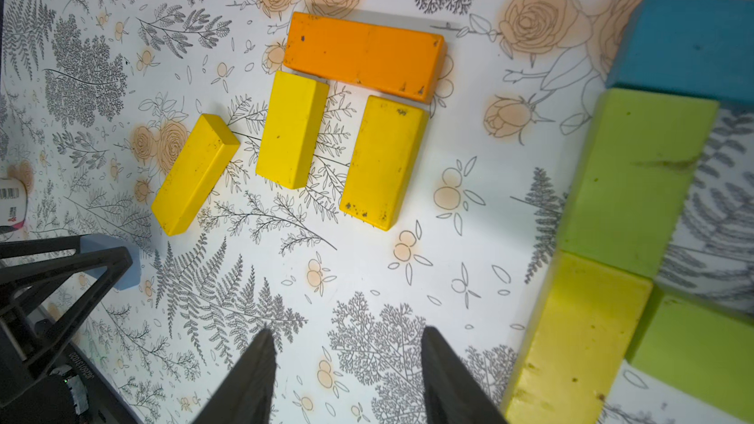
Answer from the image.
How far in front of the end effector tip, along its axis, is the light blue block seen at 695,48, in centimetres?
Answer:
Approximately 4.5 centimetres.
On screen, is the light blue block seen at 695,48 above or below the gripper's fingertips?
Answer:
Above.
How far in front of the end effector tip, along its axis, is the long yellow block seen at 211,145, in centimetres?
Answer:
Approximately 12.6 centimetres.
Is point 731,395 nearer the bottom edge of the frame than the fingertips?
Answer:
Yes.
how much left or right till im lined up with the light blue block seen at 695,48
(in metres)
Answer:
0.116 metres right.
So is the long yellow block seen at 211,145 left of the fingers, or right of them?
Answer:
Left.
